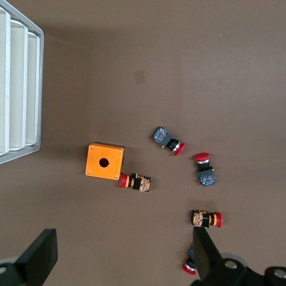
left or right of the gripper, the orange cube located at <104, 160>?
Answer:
Left.
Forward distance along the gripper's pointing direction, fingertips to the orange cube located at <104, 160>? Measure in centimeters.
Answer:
36.4 centimetres.
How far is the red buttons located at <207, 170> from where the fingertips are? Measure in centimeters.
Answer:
43.1 centimetres.
